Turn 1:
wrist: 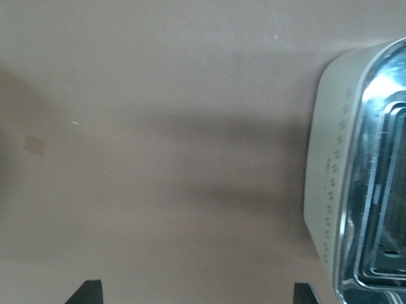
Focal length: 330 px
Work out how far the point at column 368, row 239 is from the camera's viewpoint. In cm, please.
About 26.4 centimeters.
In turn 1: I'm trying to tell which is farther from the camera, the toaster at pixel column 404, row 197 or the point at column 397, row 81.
The toaster at pixel column 404, row 197.
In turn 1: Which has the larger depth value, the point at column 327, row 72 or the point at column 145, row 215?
The point at column 145, row 215.
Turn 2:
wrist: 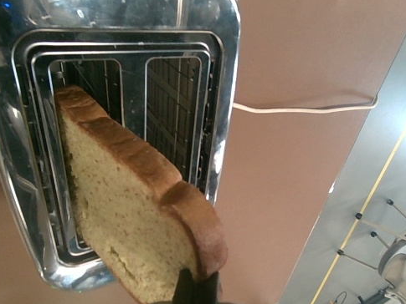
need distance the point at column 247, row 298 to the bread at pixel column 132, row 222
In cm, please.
About 78.1 centimeters.
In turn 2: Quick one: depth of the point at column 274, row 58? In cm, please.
About 48.4 centimeters.
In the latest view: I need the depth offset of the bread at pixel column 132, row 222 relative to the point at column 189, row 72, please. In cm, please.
About -6.1 centimeters.
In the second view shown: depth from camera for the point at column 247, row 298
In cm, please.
About 84.7 centimeters.
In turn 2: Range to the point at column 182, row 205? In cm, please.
About 14.5 centimeters.
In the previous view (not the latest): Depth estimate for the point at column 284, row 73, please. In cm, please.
About 41.6 centimeters.
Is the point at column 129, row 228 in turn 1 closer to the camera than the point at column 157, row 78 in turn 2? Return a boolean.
False
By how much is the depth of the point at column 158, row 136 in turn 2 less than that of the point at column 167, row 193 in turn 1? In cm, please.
17.2 centimeters.
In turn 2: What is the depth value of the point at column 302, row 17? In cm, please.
About 47.3 centimeters.
